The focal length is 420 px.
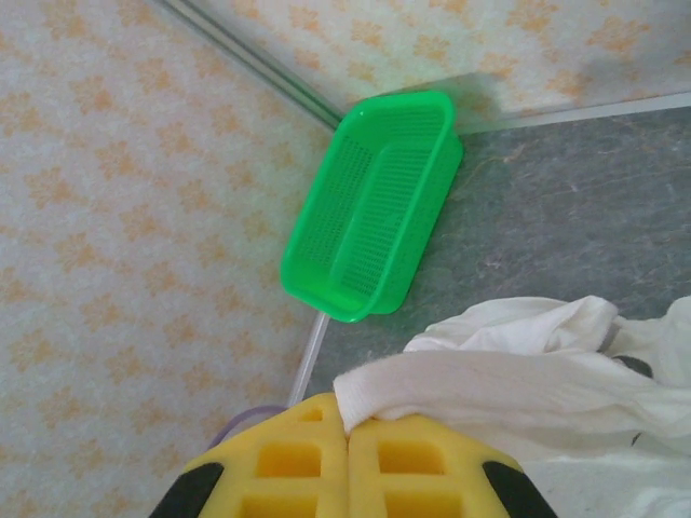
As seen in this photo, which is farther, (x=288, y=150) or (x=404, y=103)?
(x=288, y=150)

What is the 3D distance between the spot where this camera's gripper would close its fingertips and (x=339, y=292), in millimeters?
662

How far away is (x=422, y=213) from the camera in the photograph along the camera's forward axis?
0.620m

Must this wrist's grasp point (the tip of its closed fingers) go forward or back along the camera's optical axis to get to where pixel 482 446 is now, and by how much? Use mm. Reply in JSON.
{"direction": "back", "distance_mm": 25}

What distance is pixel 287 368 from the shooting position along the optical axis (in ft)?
2.774

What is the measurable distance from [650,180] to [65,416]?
2.688ft

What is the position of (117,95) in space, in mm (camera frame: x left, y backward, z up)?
(336, -603, 231)

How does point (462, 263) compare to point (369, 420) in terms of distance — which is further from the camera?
point (462, 263)

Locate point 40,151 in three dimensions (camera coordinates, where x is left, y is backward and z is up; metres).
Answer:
(0.408, -0.550, 0.137)

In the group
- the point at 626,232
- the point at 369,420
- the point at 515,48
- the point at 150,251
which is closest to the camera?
the point at 369,420

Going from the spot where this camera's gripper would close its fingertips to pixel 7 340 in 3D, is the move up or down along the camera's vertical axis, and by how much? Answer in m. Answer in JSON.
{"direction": "down", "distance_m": 0.075}

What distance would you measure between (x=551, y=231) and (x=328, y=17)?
16.54 inches

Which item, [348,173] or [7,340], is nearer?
[7,340]

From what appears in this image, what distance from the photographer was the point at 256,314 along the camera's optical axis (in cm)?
78.8

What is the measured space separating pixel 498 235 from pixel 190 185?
1.591 ft

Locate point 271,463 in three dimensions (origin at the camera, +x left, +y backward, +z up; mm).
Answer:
(13, -70, -35)

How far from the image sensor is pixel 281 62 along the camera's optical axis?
0.734 meters

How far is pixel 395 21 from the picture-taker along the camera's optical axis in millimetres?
552

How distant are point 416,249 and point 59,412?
0.561 metres

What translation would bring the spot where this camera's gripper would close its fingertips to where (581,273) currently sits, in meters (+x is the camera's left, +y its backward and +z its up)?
(-0.273, -0.402, 0.014)

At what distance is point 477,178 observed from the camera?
0.649 meters

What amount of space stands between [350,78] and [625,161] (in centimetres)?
43.4

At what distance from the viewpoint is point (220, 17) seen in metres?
0.661

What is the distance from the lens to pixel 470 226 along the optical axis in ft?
2.061

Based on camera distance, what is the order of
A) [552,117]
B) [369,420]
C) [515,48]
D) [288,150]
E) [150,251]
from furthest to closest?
[288,150] → [150,251] → [552,117] → [515,48] → [369,420]

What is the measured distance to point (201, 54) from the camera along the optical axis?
675 millimetres

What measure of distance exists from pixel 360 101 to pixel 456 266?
0.362m
